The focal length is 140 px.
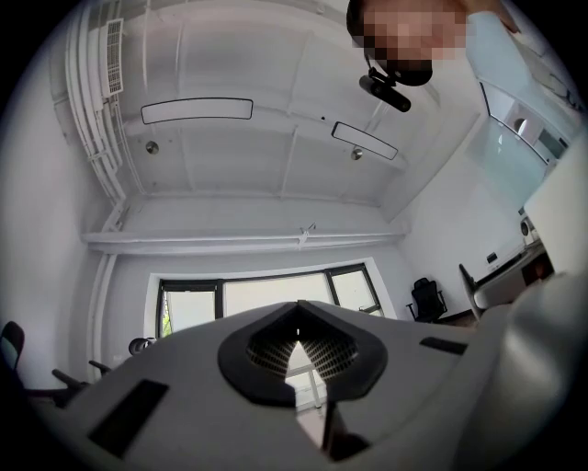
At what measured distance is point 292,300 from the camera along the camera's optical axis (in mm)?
1957

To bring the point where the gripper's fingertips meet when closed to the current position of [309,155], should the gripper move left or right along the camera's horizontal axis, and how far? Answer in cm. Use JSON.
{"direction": "right", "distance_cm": 22.5}

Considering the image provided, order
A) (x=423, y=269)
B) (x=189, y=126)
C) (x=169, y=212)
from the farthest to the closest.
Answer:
(x=423, y=269)
(x=169, y=212)
(x=189, y=126)

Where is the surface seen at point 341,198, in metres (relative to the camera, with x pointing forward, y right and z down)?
(2.988, 1.042, -0.830)

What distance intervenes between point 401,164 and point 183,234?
4.018 m

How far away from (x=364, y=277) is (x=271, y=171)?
2591 millimetres

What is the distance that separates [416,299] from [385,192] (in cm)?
259.0

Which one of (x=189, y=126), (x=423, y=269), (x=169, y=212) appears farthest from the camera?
(x=423, y=269)

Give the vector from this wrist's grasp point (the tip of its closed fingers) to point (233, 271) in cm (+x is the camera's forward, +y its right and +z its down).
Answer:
(154.4, -78.9, 41.7)

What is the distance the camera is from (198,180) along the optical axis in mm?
1976

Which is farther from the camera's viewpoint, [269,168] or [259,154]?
[269,168]

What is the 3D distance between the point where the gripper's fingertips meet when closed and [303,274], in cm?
217.8

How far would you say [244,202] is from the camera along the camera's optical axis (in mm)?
2215

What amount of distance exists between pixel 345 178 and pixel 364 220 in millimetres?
965

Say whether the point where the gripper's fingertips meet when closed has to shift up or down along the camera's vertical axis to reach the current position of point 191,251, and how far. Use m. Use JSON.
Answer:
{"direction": "down", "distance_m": 0.141}

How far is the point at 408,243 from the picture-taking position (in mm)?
2601

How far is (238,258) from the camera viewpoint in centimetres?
176.7

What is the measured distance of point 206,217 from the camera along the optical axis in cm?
185.0

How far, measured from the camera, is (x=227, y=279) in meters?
1.829

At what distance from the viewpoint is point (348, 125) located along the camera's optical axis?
1.364 m

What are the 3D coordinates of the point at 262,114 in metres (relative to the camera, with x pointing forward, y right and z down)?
(1.460, -0.430, -1.583)

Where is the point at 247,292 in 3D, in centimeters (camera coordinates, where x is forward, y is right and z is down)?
(185.7, -68.4, 83.7)

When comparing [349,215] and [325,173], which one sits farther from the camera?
[349,215]

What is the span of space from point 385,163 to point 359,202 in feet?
3.517

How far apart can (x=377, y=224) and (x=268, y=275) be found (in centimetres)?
256.9

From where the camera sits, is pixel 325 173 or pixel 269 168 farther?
pixel 325 173

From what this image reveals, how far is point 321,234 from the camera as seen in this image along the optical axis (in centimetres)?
171.5
